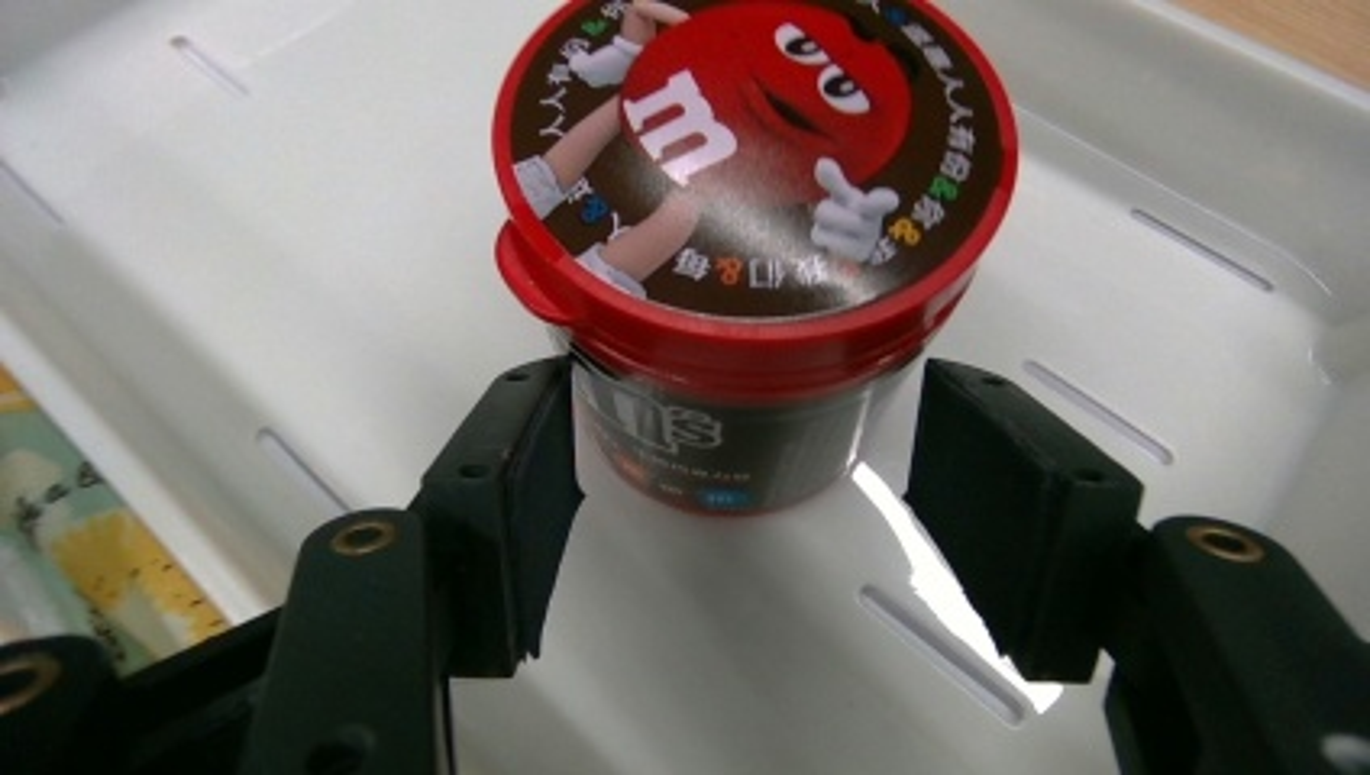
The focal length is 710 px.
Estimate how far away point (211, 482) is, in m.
0.143
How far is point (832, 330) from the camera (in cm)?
8.4
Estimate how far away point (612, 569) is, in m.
0.136
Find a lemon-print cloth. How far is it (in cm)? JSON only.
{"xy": [98, 582], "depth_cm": 12.9}
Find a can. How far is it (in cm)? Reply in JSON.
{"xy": [757, 146], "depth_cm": 9.3}
